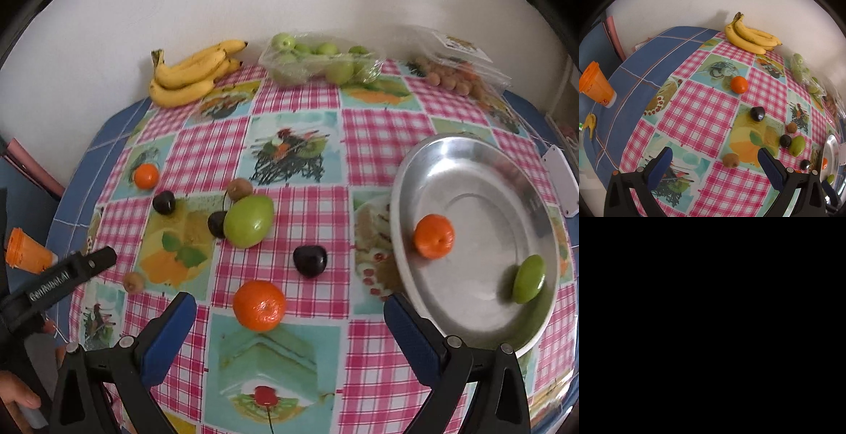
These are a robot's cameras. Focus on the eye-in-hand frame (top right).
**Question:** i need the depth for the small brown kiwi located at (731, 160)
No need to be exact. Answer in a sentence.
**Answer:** Measured from the camera, the small brown kiwi located at (731, 160) is 0.14 m away.

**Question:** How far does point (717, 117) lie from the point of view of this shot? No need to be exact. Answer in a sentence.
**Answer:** Relative to the camera, point (717, 117) sits at a depth of 0.19 m.

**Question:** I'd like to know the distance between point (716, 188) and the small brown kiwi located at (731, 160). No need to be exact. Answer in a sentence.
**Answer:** Measured point to point, point (716, 188) and the small brown kiwi located at (731, 160) are 0.06 m apart.

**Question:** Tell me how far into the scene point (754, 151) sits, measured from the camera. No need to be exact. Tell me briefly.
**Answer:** Measured from the camera, point (754, 151) is 0.17 m away.

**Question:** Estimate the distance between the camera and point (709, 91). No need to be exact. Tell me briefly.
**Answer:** Point (709, 91) has a depth from the camera of 0.21 m.

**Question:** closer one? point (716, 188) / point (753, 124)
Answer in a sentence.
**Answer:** Point (716, 188) and point (753, 124) differ in depth, and the closer of them is point (716, 188).

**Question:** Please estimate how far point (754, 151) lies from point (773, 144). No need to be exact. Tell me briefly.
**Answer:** The 3D distance between point (754, 151) and point (773, 144) comes to 0.05 m.

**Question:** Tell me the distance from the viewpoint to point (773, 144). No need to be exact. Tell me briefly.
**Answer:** Point (773, 144) lies at roughly 0.18 m from the camera.

